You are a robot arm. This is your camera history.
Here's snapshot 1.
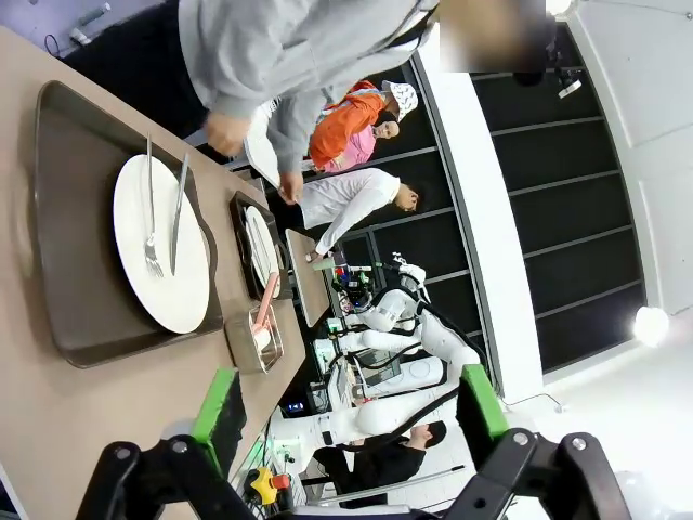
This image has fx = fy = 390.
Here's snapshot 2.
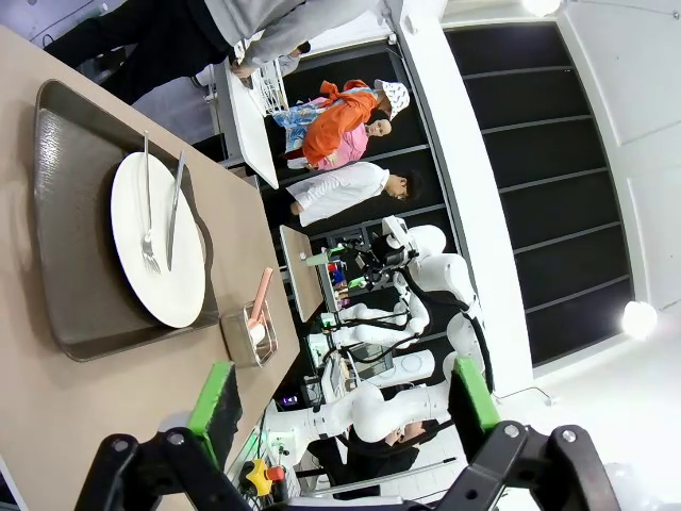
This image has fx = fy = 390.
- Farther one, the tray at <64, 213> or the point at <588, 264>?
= point at <588, 264>
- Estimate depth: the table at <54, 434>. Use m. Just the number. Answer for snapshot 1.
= 0.24
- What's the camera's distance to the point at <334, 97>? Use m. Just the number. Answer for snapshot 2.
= 2.15
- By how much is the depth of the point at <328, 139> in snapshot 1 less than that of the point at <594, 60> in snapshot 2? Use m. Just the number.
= 1.88
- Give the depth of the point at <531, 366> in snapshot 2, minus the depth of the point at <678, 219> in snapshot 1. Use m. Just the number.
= 1.04
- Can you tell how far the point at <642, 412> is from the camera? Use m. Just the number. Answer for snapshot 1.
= 3.24
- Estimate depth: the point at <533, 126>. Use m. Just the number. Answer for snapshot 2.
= 4.44
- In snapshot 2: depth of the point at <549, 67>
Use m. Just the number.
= 4.40
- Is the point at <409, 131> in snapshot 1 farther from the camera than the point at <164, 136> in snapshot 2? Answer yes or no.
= yes
